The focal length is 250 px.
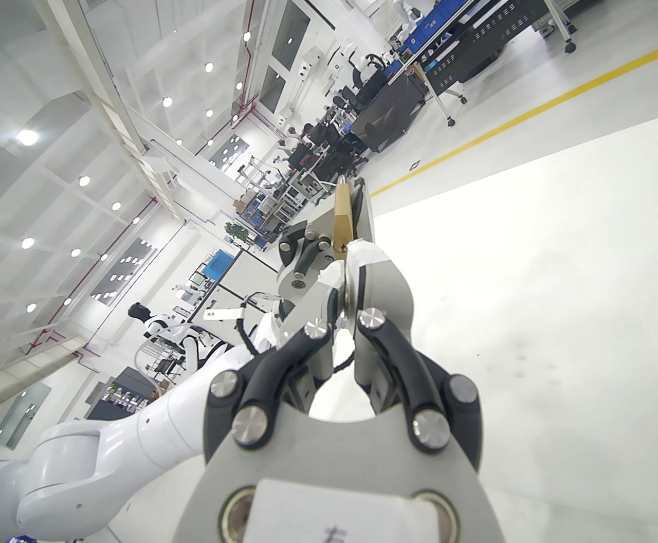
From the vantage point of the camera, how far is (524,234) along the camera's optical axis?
1.061 feet

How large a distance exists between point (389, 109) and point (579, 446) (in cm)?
406.3

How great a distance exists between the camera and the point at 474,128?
6.709ft

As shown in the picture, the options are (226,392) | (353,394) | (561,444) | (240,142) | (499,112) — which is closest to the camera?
(226,392)

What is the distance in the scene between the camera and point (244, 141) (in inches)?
231.60

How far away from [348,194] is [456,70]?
9.481 feet

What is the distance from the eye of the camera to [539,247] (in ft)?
0.972

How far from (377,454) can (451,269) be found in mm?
387

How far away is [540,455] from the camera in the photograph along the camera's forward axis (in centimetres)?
19.0

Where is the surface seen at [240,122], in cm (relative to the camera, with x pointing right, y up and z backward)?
(-215.5, 339.1, -584.7)

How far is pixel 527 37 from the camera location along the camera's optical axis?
7.279 ft

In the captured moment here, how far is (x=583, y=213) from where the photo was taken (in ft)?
0.899

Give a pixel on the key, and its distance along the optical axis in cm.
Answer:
(345, 287), 11.3 cm

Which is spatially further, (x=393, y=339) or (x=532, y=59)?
(x=532, y=59)

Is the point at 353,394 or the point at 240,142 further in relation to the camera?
the point at 240,142

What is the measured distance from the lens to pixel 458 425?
0.061 meters

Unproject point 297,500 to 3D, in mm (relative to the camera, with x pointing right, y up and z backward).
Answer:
(-6, -48, -47)

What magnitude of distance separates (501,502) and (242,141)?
6868 mm
